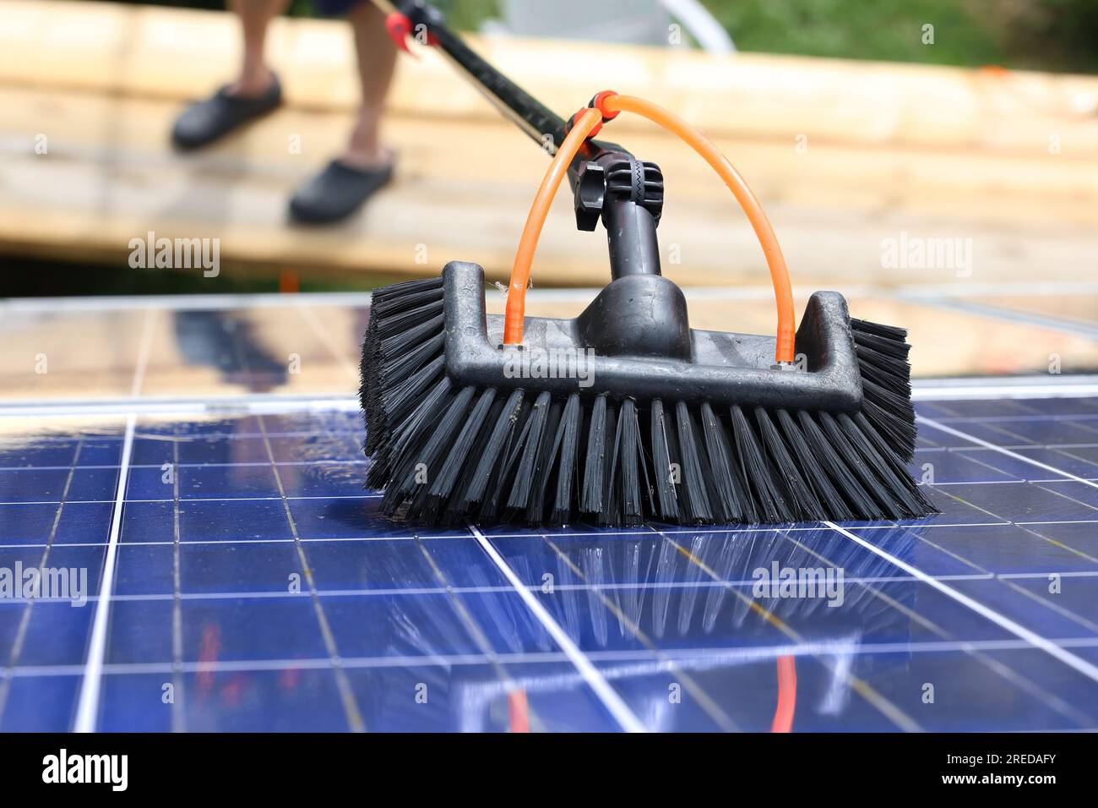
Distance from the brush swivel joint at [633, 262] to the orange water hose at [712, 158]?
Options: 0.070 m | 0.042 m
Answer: 0.070 m
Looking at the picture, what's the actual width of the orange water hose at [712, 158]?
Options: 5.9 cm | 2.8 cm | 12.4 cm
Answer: 12.4 cm
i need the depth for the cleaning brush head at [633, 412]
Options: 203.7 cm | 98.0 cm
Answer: 98.0 cm
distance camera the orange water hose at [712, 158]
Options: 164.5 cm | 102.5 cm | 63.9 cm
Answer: 102.5 cm
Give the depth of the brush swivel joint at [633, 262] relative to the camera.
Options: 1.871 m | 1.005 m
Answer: 1.005 m
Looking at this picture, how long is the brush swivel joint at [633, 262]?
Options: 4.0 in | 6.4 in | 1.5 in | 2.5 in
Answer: 4.0 in
